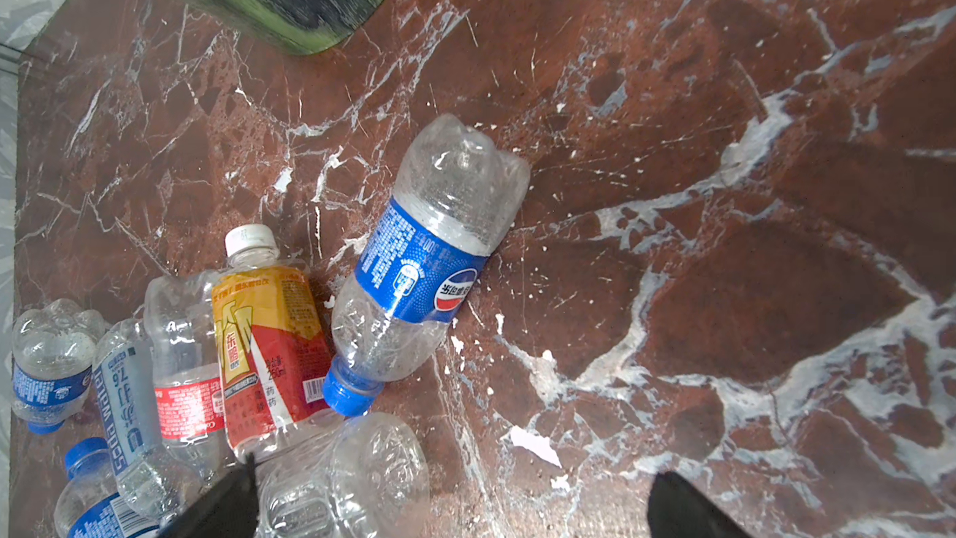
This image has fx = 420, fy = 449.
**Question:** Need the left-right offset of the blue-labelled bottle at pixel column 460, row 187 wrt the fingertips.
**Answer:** 0.3 in to the right.

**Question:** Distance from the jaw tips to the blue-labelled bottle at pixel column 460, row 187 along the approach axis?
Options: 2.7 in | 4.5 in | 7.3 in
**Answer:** 4.5 in

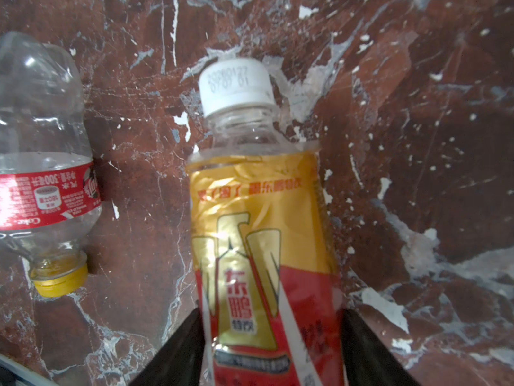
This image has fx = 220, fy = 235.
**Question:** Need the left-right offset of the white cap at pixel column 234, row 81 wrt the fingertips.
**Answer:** 0.5 in to the left.

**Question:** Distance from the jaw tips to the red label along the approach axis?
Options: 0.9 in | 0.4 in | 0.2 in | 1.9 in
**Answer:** 1.9 in

